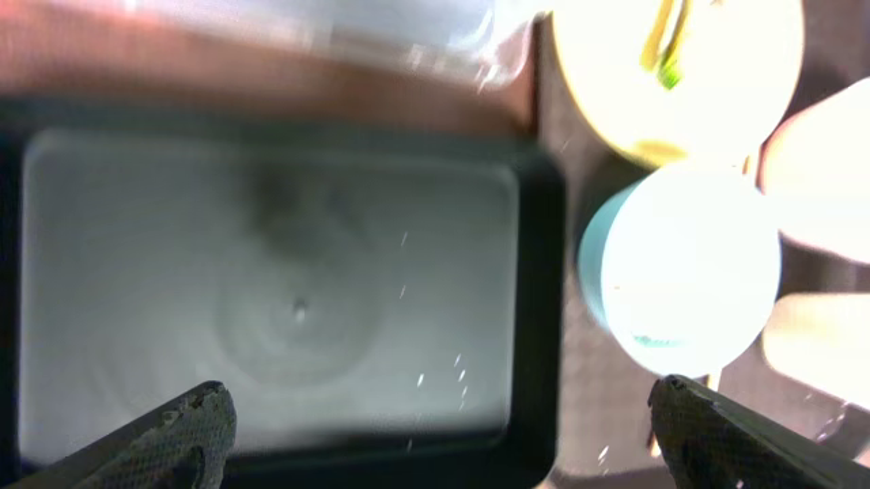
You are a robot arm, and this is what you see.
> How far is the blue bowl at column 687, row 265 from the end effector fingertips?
9.5 inches
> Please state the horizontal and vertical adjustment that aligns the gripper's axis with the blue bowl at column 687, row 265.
right: 6.2 inches, down: 2.4 inches
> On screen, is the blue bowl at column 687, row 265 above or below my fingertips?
above
